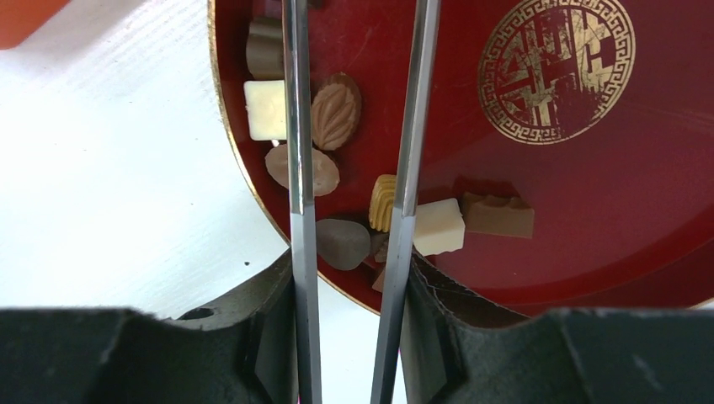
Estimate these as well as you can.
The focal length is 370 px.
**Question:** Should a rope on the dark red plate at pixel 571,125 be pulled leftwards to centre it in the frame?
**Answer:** yes

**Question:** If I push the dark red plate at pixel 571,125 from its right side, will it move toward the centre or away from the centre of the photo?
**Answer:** toward the centre

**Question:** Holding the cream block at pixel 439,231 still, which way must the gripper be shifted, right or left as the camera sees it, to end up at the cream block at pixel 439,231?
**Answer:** right

